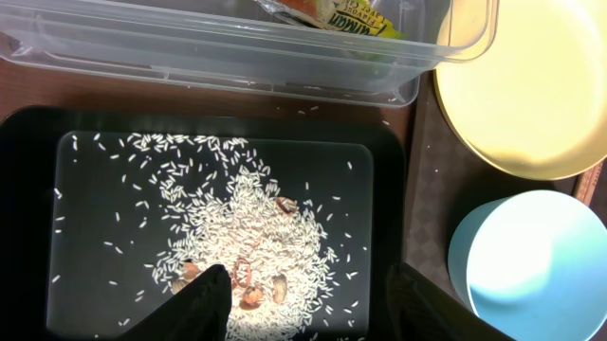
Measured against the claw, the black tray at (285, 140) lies left.
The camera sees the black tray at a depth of two hundred fifty-one millimetres.
